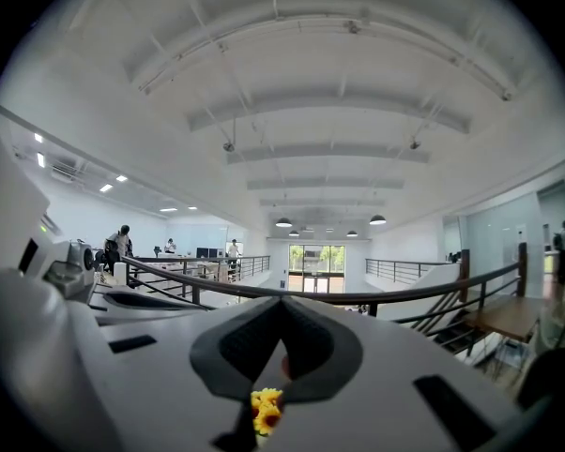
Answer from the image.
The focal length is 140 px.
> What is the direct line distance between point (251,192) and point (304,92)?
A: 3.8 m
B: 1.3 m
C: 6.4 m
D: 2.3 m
A
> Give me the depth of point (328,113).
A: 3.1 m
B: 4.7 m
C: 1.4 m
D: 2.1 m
D
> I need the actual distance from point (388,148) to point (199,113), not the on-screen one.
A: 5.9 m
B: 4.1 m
B
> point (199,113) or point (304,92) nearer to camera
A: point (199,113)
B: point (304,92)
B
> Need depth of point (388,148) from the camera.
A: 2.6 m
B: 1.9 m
A
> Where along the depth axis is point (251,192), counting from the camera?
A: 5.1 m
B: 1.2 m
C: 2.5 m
A
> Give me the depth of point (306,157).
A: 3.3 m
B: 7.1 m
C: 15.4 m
A
